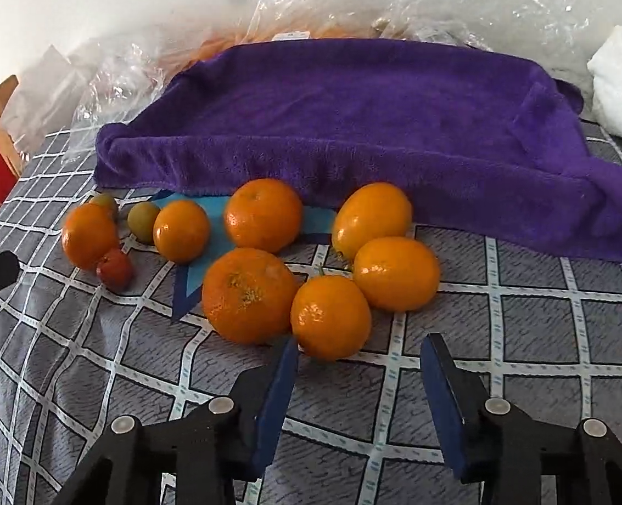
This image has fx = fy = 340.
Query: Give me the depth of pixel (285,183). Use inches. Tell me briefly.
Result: About 6.8 inches.
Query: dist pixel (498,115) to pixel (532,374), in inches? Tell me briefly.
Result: About 8.0 inches, straight-line.
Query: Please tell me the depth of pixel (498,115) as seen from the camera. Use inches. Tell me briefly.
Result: Depth: 8.8 inches.
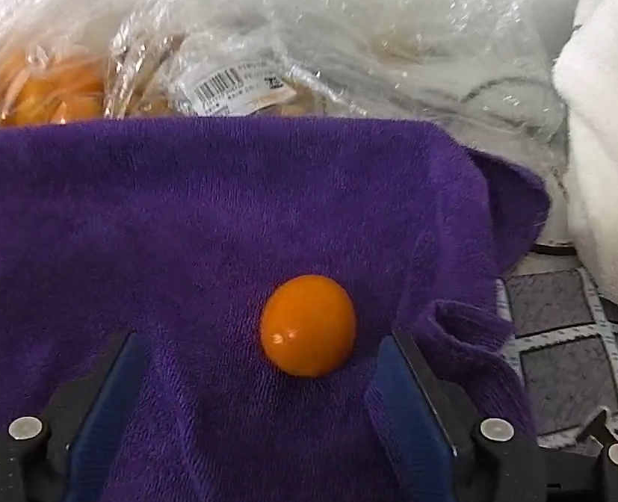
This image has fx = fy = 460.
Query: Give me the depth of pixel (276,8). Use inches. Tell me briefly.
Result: About 8.8 inches.
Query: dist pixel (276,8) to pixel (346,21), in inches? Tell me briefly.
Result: About 1.6 inches, straight-line.
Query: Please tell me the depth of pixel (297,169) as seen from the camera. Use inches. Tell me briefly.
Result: Depth: 7.6 inches.
